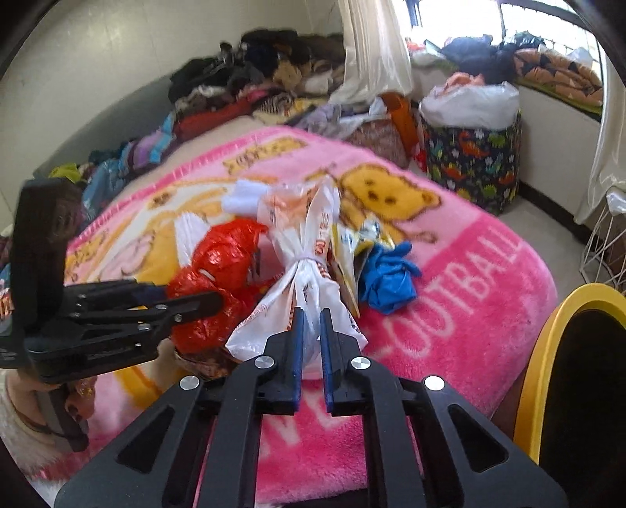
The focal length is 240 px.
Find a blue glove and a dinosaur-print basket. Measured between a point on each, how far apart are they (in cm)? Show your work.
Blue glove: at (385, 284), depth ≈ 18.2 cm
Dinosaur-print basket: at (474, 163), depth ≈ 80.2 cm
Offset in the image plane ≈ 77.1 cm
Depth offset = 80.2 − 18.2 = 62.0 cm
Total distance = √(offset in the image plane² + depth offset²) = √(77.1² + 62.0²) = 98.9 cm
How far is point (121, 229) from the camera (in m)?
0.454
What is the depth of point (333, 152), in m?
0.446
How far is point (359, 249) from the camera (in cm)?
19.9
